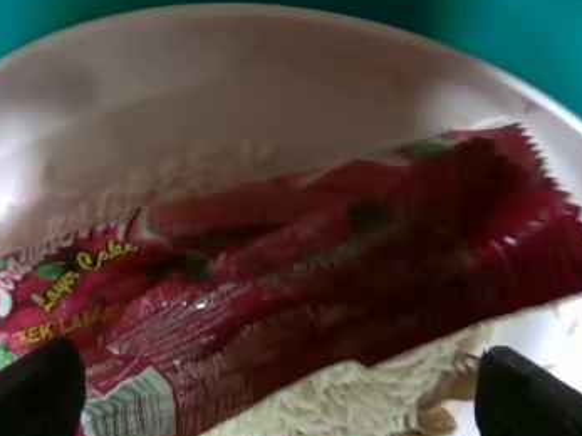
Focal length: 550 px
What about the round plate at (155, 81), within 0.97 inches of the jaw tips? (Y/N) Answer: N.
